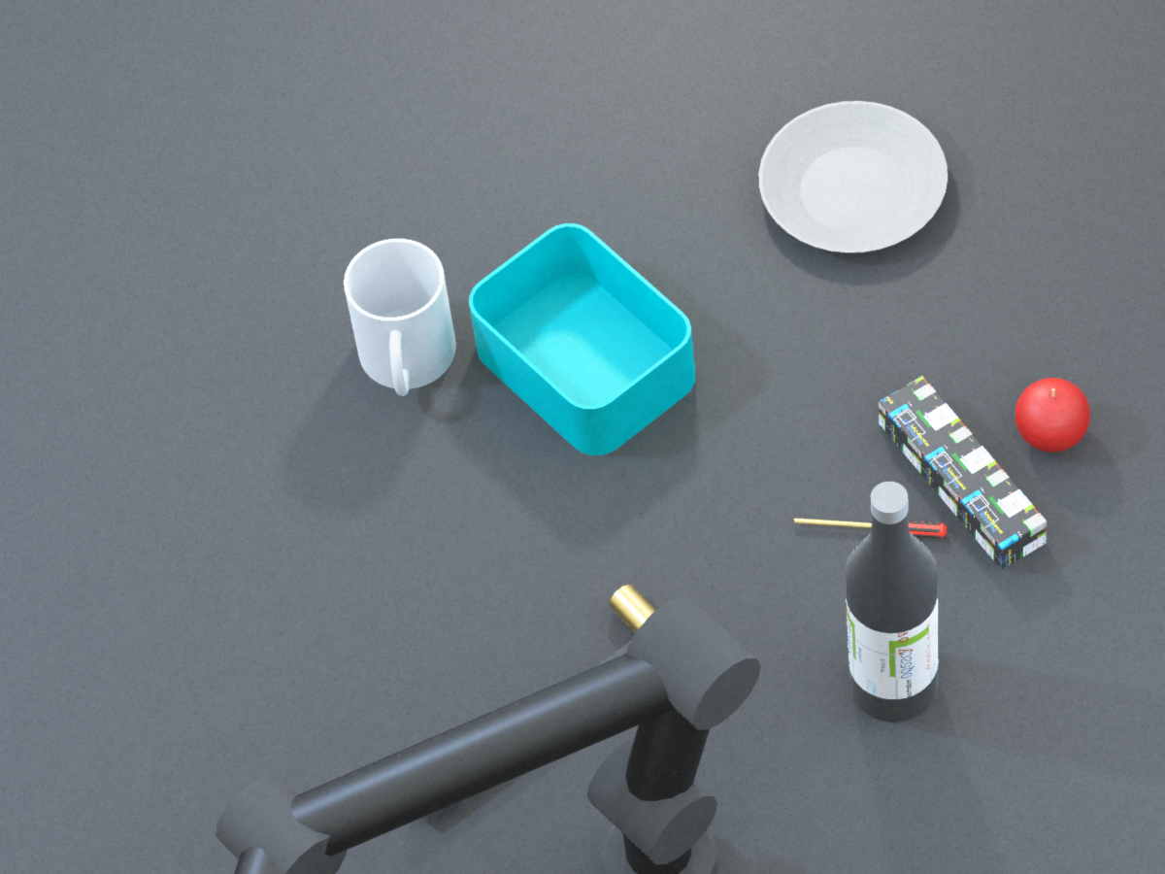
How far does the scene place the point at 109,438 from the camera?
3.813 metres

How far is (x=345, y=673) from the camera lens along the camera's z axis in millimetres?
3658

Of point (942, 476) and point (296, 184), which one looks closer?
point (942, 476)

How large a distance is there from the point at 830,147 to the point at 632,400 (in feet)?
1.192

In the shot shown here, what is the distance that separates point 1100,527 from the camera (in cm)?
368.2

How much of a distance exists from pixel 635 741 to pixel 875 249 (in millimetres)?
661

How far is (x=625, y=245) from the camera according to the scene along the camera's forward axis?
153.08 inches

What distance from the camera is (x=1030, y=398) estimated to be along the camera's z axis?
145.47 inches

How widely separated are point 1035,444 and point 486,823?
595 millimetres

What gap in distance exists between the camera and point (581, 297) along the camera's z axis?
12.650 feet

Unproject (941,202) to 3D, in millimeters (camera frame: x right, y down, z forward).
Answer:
(331, -216, 3858)

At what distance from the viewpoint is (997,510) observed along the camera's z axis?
3.655 m

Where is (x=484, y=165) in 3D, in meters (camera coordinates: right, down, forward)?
(-0.092, -0.256, 3.951)

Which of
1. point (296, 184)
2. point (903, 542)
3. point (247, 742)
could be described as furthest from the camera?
point (296, 184)

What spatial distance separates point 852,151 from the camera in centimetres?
392.3

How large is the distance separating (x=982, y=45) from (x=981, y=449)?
0.485m

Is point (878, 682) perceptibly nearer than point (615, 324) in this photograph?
Yes

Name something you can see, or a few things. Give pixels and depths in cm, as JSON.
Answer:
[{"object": "screwdriver", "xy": [914, 526], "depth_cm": 368.2}, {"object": "mug", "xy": [400, 314], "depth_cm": 386.0}]
